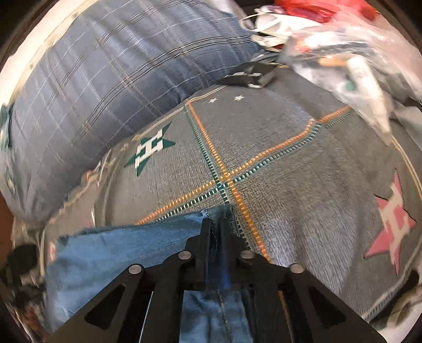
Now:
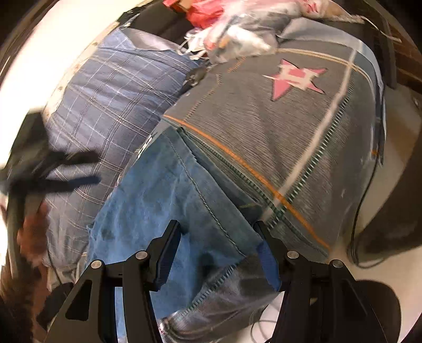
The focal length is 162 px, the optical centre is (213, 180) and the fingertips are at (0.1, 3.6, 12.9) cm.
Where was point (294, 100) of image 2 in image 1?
[377, 271]
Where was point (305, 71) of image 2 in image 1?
[405, 218]
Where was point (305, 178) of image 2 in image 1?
out of view
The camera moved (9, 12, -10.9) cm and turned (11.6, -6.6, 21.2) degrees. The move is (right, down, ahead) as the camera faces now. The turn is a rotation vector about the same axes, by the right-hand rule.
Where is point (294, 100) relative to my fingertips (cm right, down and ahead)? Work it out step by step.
Same point in image 1: (377, 271)
Lens distortion: too large to triangulate
Depth by eye ≈ 14.6 cm
Right of the camera ≈ 8.8 cm
Down from the camera ≈ -8.7 cm
Offset = (right, down, depth) − fingertips = (8.8, -8.7, 14.6) − (0.1, 3.6, 12.9) = (8.7, -12.3, 1.7) cm
Between the fingers? no
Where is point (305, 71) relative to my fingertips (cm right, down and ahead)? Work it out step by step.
Same point in image 1: (405, 218)
Lens distortion: too large to triangulate
Depth by eye ≈ 15.3 cm
Right of the camera ≈ 12.1 cm
Down from the camera ≈ -14.5 cm
Offset = (right, down, depth) − fingertips = (12.1, -14.5, 15.3) − (0.1, 3.6, 12.9) = (12.0, -18.1, 2.4) cm
Between the fingers? no
